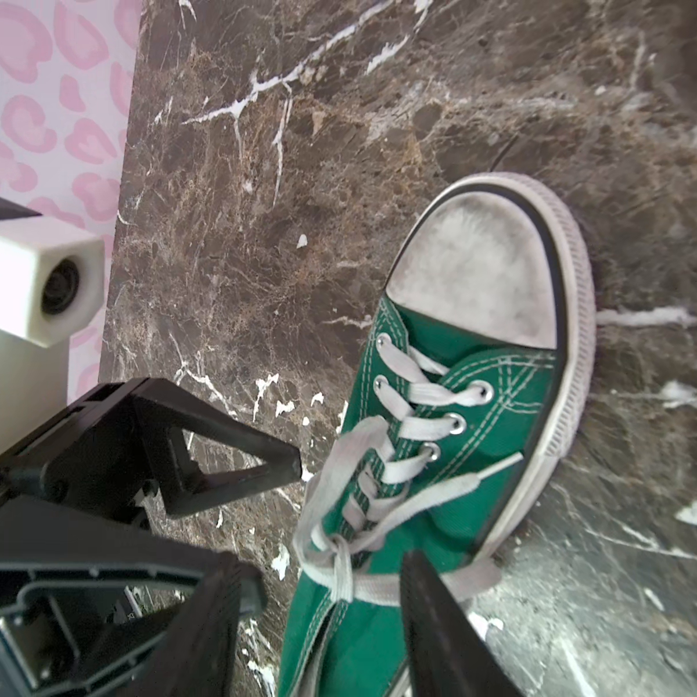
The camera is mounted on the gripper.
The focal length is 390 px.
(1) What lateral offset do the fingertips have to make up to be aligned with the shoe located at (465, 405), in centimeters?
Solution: Right: 5.9 cm
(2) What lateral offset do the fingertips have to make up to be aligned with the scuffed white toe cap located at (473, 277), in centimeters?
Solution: Right: 6.0 cm
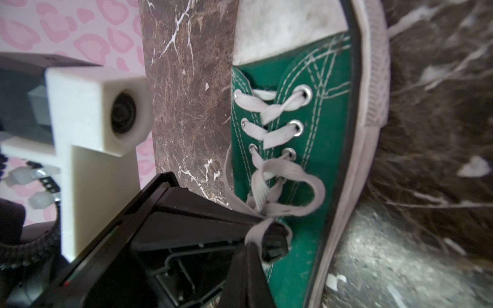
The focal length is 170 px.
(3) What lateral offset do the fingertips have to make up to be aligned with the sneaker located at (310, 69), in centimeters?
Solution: Right: 3.1 cm
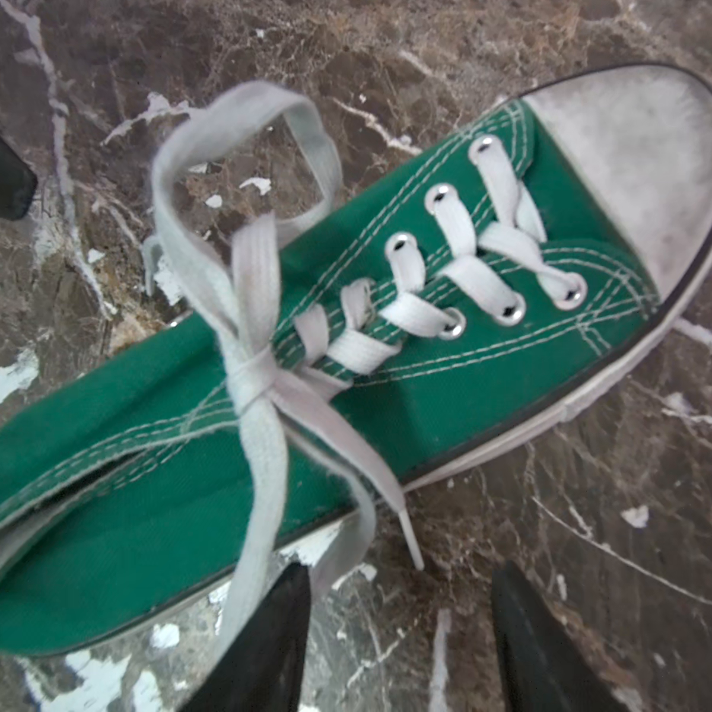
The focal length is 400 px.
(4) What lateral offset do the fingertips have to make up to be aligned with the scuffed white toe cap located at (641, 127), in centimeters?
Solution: Right: 7.0 cm
